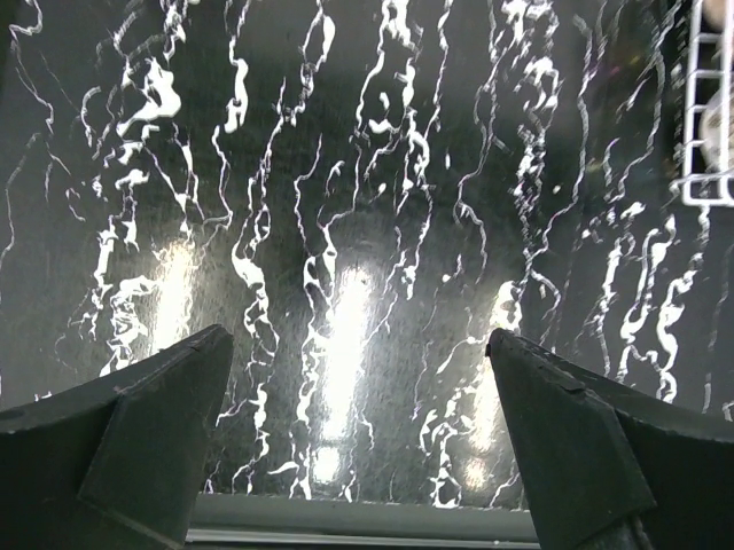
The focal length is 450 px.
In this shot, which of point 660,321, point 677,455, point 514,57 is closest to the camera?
point 677,455

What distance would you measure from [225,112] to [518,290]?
0.901 ft

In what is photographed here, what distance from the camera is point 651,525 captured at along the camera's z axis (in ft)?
0.227

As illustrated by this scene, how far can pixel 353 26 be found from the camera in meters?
0.339

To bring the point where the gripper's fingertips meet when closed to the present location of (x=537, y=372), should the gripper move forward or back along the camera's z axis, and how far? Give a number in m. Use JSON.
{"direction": "back", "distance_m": 0.038}

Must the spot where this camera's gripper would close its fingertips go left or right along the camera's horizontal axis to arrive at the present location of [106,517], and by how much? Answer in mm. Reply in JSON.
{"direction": "left", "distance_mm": 44}

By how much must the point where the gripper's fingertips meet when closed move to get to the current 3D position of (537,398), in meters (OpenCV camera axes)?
(0.044, 0.011, -0.037)

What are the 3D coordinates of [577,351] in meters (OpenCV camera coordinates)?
(0.188, 0.065, 0.400)

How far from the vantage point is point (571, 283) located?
394 millimetres

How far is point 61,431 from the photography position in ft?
0.215

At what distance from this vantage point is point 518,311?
0.386 metres

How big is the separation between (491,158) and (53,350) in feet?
1.190

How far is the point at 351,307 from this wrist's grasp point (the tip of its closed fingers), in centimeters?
20.6

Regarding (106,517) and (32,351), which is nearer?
(106,517)

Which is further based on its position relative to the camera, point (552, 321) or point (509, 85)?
point (552, 321)

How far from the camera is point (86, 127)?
0.307 meters

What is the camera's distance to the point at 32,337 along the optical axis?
310 millimetres

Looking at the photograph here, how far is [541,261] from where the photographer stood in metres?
0.386

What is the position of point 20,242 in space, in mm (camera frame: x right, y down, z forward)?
(-240, -25, 304)

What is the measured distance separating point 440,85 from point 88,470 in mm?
356

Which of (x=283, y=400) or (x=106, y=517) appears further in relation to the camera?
(x=283, y=400)

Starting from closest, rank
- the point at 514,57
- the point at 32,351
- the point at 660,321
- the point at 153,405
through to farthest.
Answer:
1. the point at 153,405
2. the point at 32,351
3. the point at 514,57
4. the point at 660,321

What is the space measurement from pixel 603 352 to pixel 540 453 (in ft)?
1.131

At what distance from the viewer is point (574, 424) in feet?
0.304

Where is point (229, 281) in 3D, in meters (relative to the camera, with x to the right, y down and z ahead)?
(-0.104, 0.002, 0.335)

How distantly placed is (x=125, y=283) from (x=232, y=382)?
0.106 m
